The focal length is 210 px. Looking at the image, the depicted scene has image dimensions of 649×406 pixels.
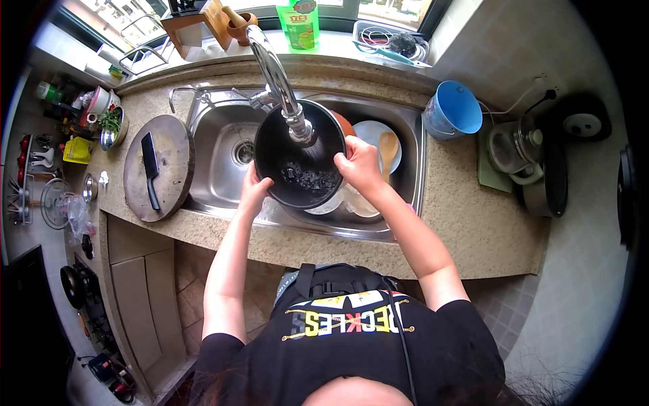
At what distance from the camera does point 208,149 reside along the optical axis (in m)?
0.741

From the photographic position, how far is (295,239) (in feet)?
1.822

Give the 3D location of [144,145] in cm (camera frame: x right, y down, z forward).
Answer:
(-62.6, -19.3, 54.5)

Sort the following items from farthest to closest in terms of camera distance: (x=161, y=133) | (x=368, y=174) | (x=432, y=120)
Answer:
(x=161, y=133) > (x=432, y=120) > (x=368, y=174)

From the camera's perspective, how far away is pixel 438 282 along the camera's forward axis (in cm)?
28.2

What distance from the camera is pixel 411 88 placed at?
21.15 inches

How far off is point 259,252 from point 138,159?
0.580 metres

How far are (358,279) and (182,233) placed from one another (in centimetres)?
55.3

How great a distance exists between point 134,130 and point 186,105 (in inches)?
12.16

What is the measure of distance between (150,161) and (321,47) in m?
0.661

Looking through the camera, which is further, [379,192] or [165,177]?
[165,177]

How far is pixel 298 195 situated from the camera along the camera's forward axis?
526mm

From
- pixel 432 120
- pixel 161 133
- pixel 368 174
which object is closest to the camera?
pixel 368 174

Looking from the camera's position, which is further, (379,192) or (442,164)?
(442,164)

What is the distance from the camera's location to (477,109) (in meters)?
0.412

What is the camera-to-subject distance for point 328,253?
555mm

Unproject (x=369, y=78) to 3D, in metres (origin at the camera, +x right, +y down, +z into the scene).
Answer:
(0.157, -0.360, 0.539)

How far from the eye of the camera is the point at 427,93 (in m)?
0.531

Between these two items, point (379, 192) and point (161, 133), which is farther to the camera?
point (161, 133)

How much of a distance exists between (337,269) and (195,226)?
44.9 cm

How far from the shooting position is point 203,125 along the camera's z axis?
72.3 centimetres

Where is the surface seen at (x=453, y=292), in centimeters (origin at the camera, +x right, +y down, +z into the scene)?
(21.5, 14.8, 25.3)

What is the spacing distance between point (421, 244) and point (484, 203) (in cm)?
46.3
